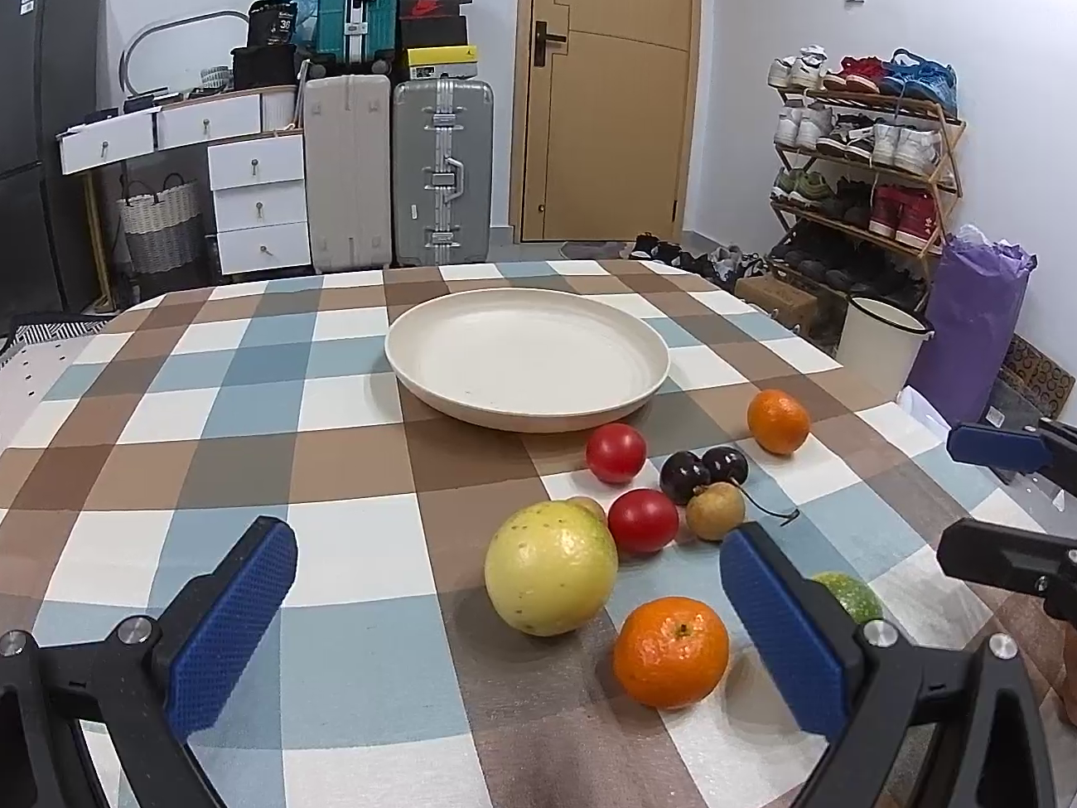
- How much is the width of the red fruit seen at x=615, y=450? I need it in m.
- 0.036 m
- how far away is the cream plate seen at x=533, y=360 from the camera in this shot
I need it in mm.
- 422 mm
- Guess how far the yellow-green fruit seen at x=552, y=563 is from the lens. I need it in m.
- 0.189 m
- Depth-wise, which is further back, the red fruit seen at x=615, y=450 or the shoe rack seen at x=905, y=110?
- The shoe rack
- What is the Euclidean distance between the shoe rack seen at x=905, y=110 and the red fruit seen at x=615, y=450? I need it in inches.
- 71.9 in
